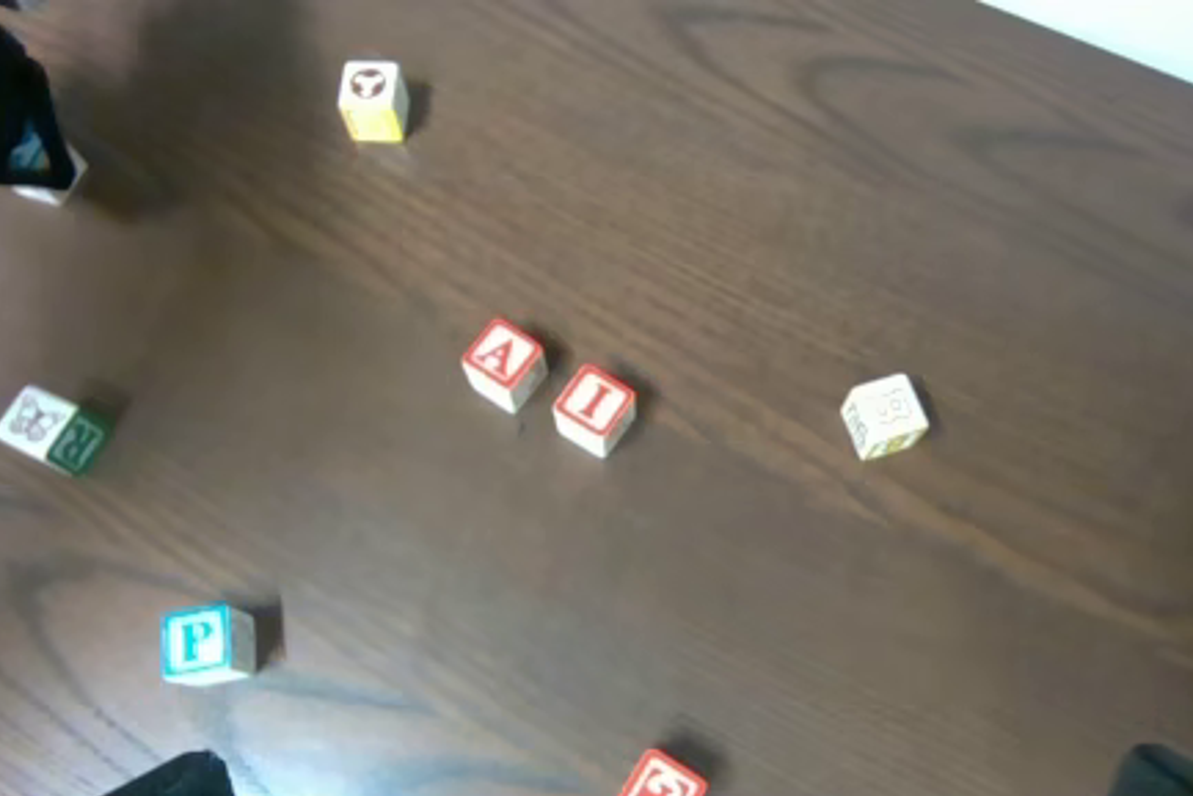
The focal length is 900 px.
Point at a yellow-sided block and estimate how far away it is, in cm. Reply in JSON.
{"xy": [376, 95], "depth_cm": 49.5}
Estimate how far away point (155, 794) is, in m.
0.09
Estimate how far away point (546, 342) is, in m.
0.48
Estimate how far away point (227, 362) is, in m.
0.48
